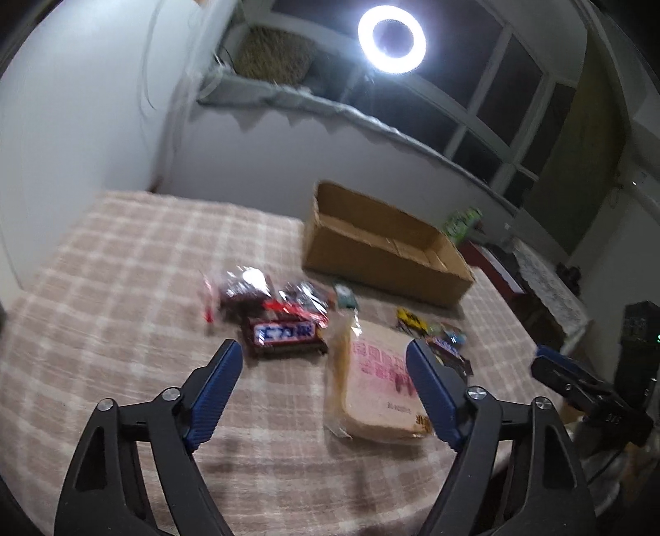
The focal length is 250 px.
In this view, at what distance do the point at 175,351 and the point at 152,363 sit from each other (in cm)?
2.2

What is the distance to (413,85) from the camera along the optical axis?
1.202 m

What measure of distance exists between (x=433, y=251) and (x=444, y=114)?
1.525m

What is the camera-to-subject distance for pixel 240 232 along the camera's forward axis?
31.9 cm

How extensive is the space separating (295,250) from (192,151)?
557mm

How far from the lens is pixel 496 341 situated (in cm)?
35.4

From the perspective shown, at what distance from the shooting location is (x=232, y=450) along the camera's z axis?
130mm

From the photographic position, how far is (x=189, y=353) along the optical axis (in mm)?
172

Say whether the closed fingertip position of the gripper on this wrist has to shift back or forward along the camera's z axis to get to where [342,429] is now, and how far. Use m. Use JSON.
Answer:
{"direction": "forward", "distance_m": 0.020}

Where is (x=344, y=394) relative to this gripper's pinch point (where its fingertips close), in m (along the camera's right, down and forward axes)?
(0.013, 0.049, 0.033)

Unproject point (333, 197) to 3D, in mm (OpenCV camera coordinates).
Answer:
(14, -131, 418)

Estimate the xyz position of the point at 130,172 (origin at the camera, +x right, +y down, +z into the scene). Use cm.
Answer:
(-41.2, -21.6, 38.6)

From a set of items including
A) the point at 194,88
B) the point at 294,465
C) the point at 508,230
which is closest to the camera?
the point at 294,465

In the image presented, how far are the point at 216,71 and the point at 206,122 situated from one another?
0.528 feet

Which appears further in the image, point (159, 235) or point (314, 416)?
point (159, 235)

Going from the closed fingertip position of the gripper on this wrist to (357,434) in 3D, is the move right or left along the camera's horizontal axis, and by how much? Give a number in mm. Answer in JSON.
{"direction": "right", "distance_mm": 23}

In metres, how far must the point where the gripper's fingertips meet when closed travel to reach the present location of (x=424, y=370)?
0.056

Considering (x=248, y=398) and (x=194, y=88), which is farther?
(x=194, y=88)

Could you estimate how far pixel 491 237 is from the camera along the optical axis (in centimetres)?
115.8

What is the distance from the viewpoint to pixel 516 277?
105.4 cm

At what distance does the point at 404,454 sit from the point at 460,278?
0.796 ft

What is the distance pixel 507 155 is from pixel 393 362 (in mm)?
2391

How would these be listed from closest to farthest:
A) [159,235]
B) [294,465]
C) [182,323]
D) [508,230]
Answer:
1. [294,465]
2. [182,323]
3. [159,235]
4. [508,230]

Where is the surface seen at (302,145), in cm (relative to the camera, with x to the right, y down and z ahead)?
(-6.8, -38.8, 69.1)

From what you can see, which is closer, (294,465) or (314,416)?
(294,465)

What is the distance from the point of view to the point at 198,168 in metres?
0.652

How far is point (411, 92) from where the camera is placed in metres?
1.238
